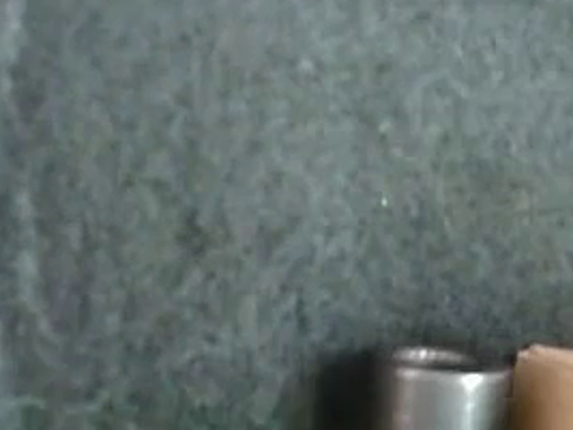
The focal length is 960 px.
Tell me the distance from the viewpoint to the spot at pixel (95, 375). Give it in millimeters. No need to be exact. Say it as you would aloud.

one hundred seventeen millimetres

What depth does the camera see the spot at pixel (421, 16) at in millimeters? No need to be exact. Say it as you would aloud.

one hundred twenty-four millimetres

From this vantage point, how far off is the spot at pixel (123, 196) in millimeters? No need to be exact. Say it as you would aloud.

one hundred seventeen millimetres

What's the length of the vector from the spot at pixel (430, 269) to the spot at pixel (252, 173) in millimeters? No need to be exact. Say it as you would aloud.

twenty-seven millimetres

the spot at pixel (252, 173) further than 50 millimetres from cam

yes

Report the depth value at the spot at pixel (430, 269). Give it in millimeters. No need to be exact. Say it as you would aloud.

one hundred twenty-seven millimetres

